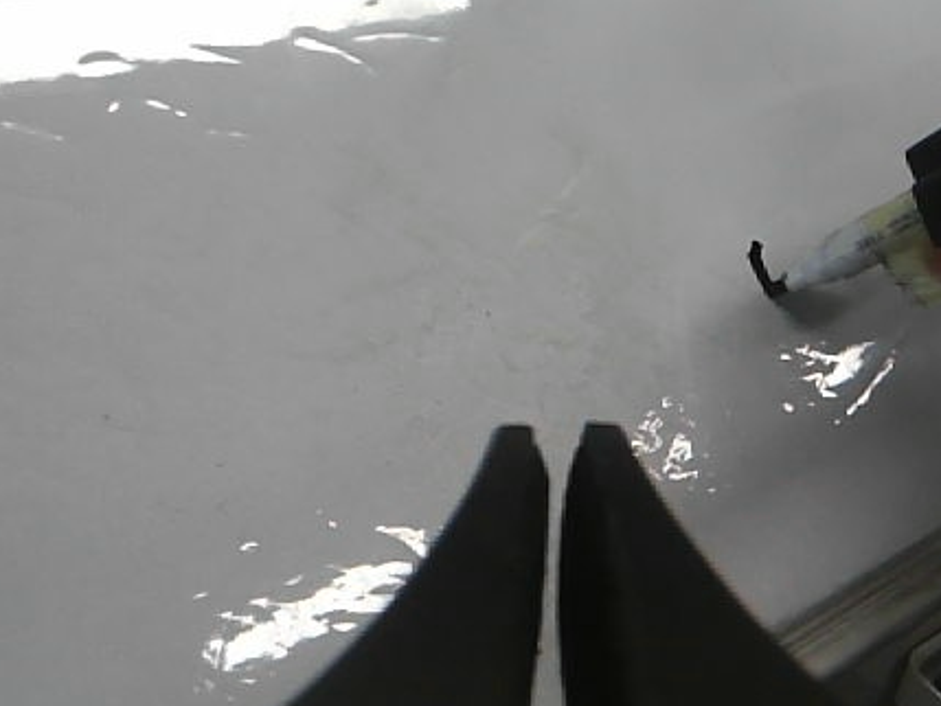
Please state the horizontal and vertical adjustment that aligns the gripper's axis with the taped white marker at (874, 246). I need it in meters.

0.099 meters right and 0.059 meters down

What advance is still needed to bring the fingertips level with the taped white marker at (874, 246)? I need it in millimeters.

207 millimeters

